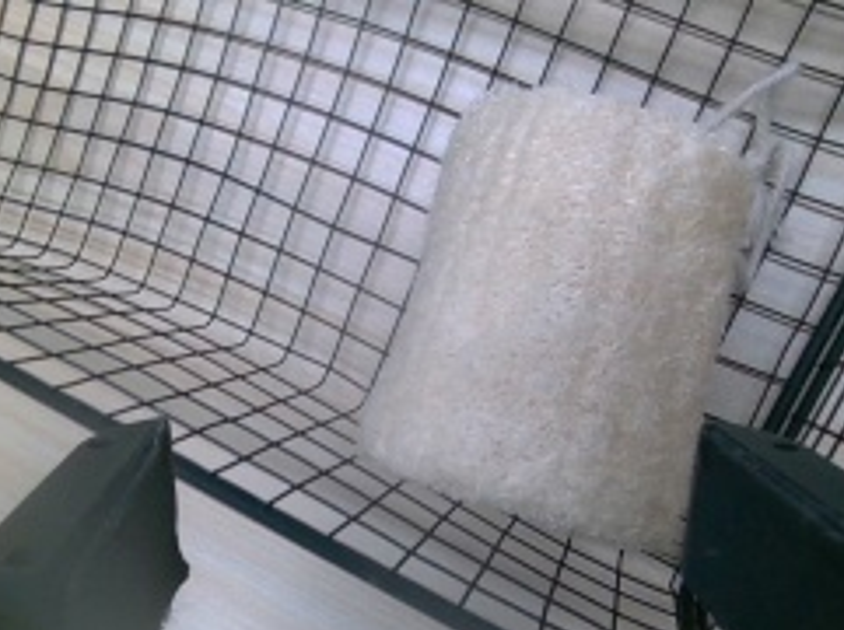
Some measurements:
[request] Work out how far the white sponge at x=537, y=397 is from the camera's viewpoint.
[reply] 0.131m
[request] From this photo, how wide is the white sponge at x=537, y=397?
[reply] 0.055m
